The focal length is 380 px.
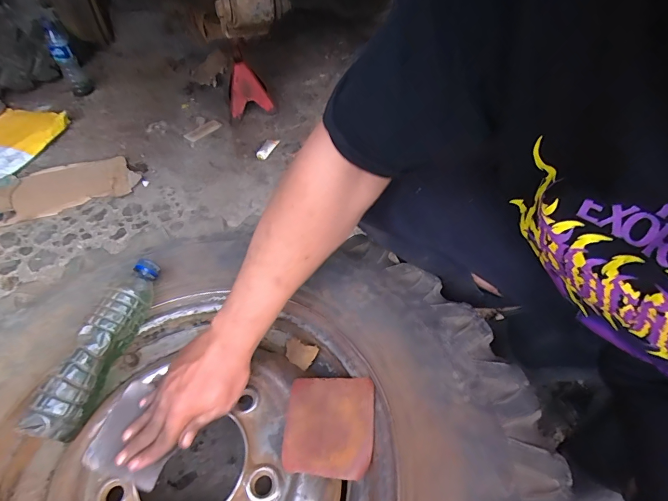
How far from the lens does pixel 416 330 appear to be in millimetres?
468

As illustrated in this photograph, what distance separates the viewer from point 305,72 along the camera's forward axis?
1.493m

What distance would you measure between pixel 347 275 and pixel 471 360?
195 mm

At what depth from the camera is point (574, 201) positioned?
239mm

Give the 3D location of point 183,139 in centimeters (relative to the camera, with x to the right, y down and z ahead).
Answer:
(-46.1, -34.0, 115.4)

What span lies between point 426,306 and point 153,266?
37.5 centimetres

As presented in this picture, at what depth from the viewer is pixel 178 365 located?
421 mm

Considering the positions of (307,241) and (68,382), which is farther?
(68,382)

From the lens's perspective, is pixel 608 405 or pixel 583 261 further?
pixel 608 405

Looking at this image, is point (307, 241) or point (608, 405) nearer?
point (307, 241)

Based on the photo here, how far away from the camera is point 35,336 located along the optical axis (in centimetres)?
47.9

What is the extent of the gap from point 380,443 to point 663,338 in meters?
0.283

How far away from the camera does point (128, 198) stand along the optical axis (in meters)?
0.968

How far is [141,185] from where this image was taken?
3.334ft

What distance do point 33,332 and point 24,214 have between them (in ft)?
1.865

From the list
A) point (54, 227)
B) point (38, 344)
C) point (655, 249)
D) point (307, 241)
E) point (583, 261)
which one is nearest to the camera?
point (655, 249)

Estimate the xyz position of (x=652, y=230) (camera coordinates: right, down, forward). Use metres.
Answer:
(0.175, -0.011, 0.208)

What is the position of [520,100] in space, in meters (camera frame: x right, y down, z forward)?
(0.119, -0.095, 0.240)

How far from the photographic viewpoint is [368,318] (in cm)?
48.5

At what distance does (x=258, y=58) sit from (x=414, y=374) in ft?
3.881

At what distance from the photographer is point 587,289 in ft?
0.869

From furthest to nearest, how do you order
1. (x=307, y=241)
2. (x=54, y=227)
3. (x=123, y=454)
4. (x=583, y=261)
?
1. (x=54, y=227)
2. (x=123, y=454)
3. (x=307, y=241)
4. (x=583, y=261)

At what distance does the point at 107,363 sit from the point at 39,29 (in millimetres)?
1178
